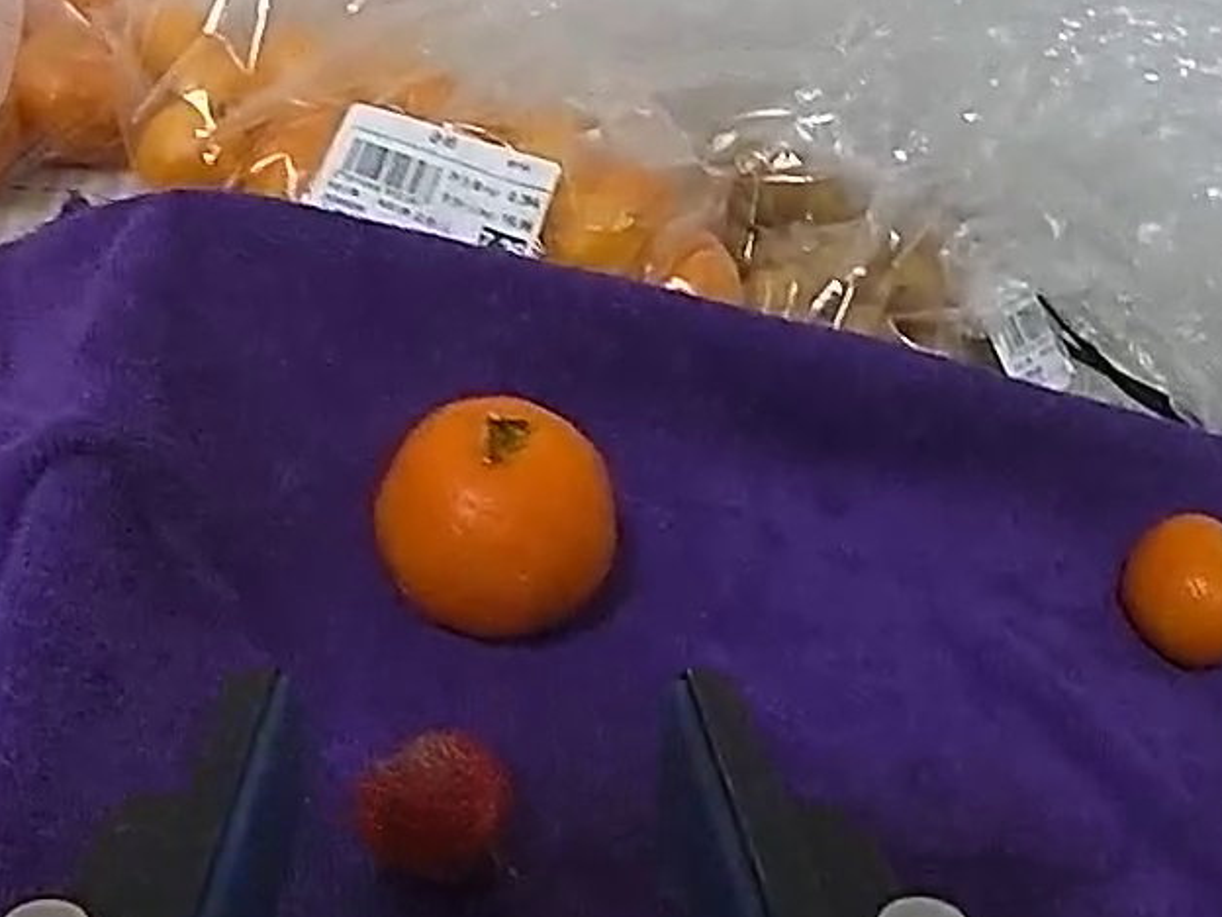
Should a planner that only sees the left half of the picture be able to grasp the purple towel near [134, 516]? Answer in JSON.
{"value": "yes"}
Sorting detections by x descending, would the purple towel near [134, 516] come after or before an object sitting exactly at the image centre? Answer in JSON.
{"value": "after"}
